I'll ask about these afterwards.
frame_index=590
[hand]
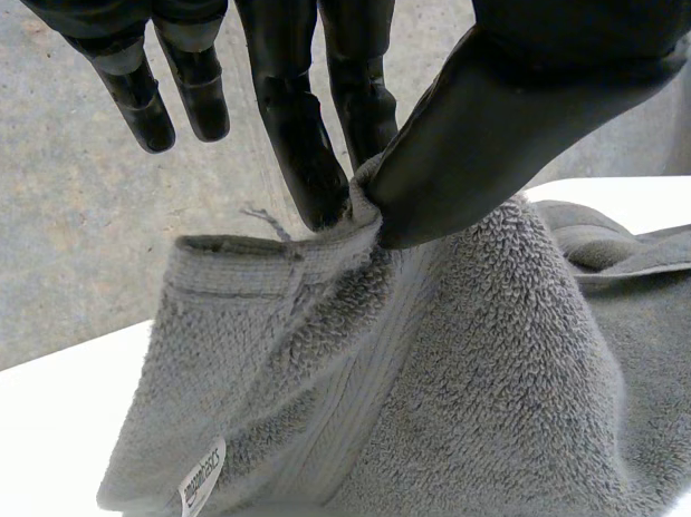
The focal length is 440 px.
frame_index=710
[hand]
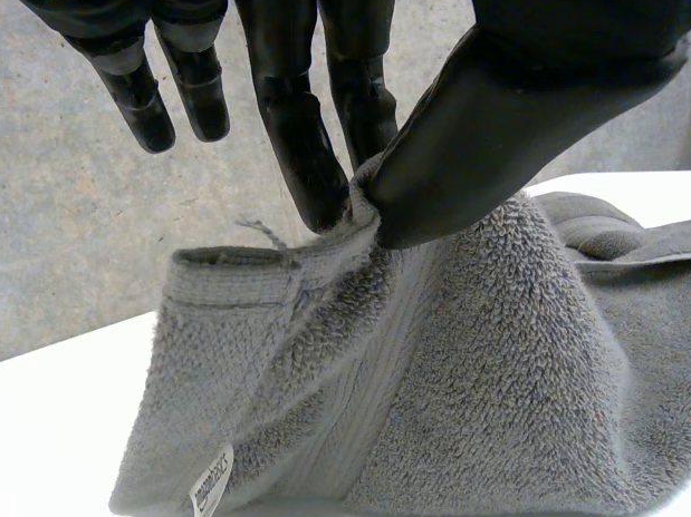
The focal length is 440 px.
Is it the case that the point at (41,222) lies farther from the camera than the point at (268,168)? No
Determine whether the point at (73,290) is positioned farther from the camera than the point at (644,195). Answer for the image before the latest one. No
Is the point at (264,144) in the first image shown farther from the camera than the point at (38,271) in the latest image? Yes
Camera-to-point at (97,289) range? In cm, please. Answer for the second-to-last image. About 61.7 cm
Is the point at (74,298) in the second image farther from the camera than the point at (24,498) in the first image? Yes
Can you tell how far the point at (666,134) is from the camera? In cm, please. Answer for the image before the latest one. About 115.8 cm
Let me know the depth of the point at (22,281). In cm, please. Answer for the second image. About 58.0 cm
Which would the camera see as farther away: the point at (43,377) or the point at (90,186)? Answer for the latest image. The point at (90,186)
